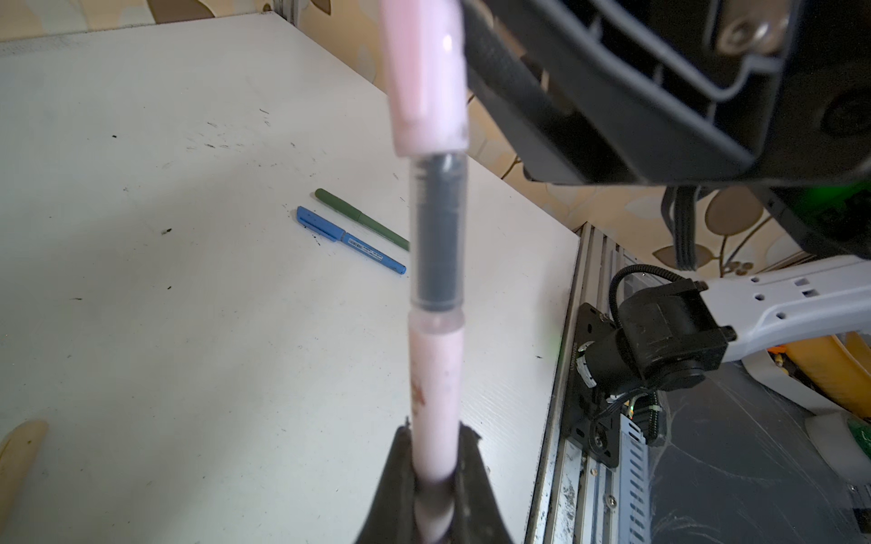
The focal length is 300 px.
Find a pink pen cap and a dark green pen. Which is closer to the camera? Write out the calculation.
Pink pen cap: pixel (424, 70), depth ≈ 4.6 cm
Dark green pen: pixel (363, 219), depth ≈ 37.7 cm
Comparison: 4.6 < 37.7
Closer to the camera: pink pen cap
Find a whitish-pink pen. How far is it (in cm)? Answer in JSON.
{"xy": [433, 376], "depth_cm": 6.3}
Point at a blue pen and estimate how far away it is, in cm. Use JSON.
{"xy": [348, 240], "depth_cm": 35.2}
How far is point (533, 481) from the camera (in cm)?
29.7
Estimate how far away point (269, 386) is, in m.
0.253
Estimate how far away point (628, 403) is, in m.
0.404
